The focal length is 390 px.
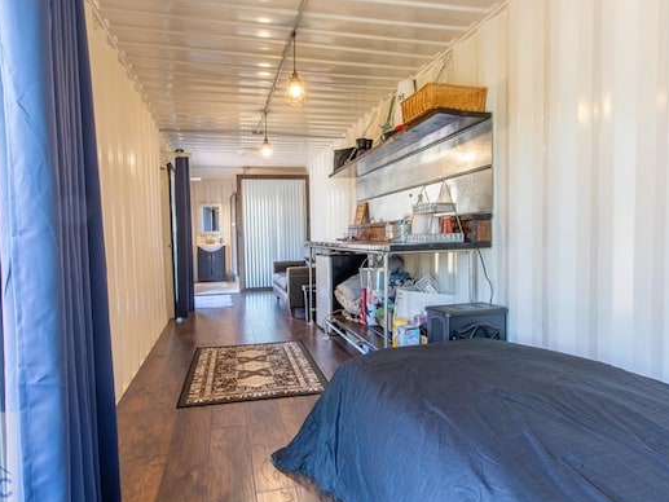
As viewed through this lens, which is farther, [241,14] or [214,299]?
[214,299]

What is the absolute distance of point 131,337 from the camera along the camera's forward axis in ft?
10.0

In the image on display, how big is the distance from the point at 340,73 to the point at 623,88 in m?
2.34

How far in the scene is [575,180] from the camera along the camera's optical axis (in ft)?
6.78

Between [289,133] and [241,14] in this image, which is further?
[289,133]

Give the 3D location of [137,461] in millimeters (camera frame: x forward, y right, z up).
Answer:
(1918, -1008, -1075)

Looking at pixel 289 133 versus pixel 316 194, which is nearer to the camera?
pixel 289 133

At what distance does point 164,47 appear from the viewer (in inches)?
113

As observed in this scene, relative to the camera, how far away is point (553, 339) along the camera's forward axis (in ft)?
7.35

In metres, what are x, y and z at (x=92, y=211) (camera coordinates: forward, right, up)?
(1.44, -0.93, 0.15)

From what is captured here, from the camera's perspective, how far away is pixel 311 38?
9.44ft

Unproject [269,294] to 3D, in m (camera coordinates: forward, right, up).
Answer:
(7.52, -1.28, -0.85)

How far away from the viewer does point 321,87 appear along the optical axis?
3.91m

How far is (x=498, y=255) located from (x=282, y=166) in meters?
6.18

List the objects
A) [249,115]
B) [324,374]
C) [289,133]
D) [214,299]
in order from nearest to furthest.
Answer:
[324,374] → [249,115] → [289,133] → [214,299]

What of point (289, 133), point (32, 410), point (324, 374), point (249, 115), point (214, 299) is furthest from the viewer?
point (214, 299)

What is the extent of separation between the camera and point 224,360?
11.4ft

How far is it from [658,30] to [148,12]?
8.91 feet

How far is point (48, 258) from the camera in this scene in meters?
1.01

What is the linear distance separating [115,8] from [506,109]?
8.39ft

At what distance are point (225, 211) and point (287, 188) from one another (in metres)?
2.24

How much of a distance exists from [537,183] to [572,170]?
0.24m

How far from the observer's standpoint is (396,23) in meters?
2.74
